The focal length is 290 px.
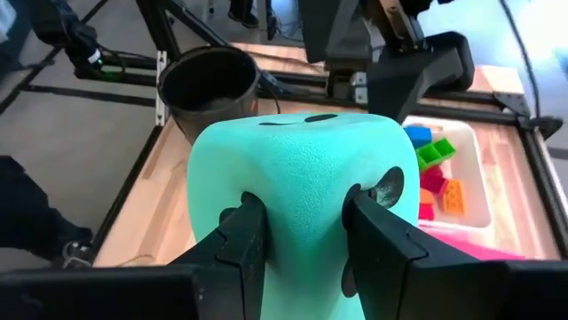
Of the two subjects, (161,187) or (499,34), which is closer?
(161,187)

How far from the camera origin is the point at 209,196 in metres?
0.12

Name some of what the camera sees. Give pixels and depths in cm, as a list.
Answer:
- teal foam die [306,190]: 8.6 cm
- white tray [448,179]: 48.3 cm

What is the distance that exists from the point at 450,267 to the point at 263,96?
624 mm

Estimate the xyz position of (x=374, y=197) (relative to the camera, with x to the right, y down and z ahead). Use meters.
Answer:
(0.034, 0.015, 0.106)

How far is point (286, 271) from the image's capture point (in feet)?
0.29

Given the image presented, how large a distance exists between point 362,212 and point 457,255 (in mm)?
28

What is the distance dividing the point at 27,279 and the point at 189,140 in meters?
0.55

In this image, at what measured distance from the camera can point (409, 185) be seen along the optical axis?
122 mm

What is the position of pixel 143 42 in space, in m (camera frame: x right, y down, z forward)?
(-1.089, -0.898, 2.243)

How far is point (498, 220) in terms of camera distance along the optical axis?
0.48m

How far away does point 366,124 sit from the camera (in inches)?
4.22

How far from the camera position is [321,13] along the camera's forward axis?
0.12 m

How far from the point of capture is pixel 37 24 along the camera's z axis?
0.59 metres

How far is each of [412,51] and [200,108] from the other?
1.570ft

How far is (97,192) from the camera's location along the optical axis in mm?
1460

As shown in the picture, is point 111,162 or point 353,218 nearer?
point 353,218
